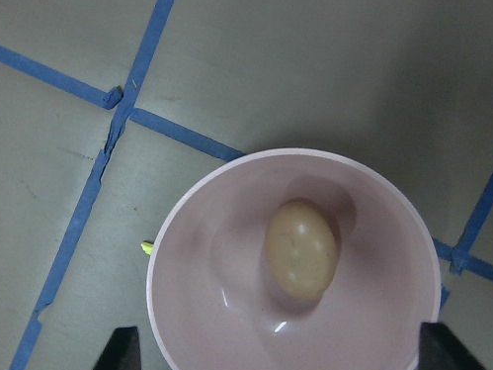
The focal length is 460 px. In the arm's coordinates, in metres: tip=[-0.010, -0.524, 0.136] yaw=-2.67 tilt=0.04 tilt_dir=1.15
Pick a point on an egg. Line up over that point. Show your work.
Egg: at (300, 245)
Spot straight below the gripper: (267, 247)
Offset right in the picture ≈ 0.019 m
Offset up in the picture ≈ 0.004 m
Picture right, in the arm's axes = (cos(yaw), sin(yaw)) = (cos(-2.67), sin(-2.67)) = (-0.891, -0.454)
Picture up, in the arm's axes = (-sin(yaw), cos(yaw)) = (0.454, -0.891)
Move = offset right · picture right + offset up · picture up = 0.019 · (-0.891, -0.454) + 0.004 · (0.454, -0.891) = (-0.015, -0.012) m
Target = tip + move = (-0.010, -0.524) + (-0.015, -0.012) = (-0.025, -0.536) m
Distance to move = √((-0.015)² + (-0.012)²) = 0.019 m
Lined up before the move (within 0.02 m)? 0.019 < 0.02, so yes
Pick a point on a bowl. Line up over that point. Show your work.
Bowl: at (245, 348)
Spot straight below the gripper: (267, 247)
Offset right in the picture ≈ -0.013 m
Offset up in the picture ≈ -0.066 m
Picture right, in the arm's axes = (cos(yaw), sin(yaw)) = (cos(-2.67), sin(-2.67)) = (-0.891, -0.454)
Picture up, in the arm's axes = (-sin(yaw), cos(yaw)) = (0.454, -0.891)
Move = offset right · picture right + offset up · picture up = -0.013 · (-0.891, -0.454) + (-0.066) · (0.454, -0.891) = (-0.018, 0.065) m
Target = tip + move = (-0.010, -0.524) + (-0.018, 0.065) = (-0.028, -0.459) m
Distance to move = √((-0.018)² + 0.065²) = 0.067 m
Lined up before the move (within 0.02 m)? 0.067 ≥ 0.02, so no
